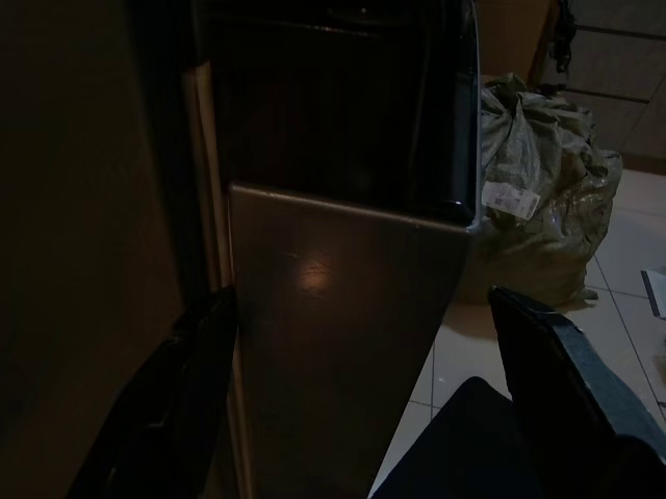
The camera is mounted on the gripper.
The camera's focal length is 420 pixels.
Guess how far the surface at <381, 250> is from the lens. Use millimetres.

90

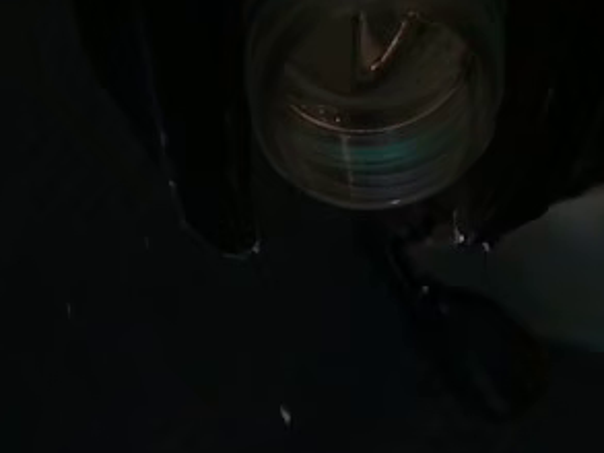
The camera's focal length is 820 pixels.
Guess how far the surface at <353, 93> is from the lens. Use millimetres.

96

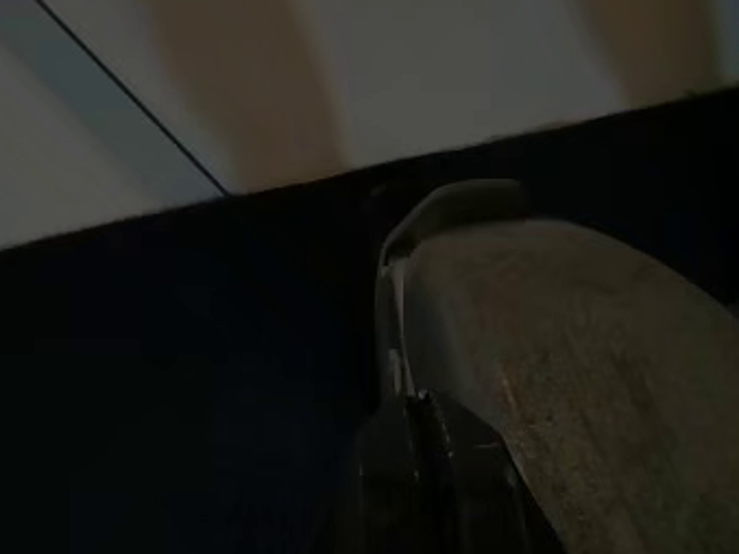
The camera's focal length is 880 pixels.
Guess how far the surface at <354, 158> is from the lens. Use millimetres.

640

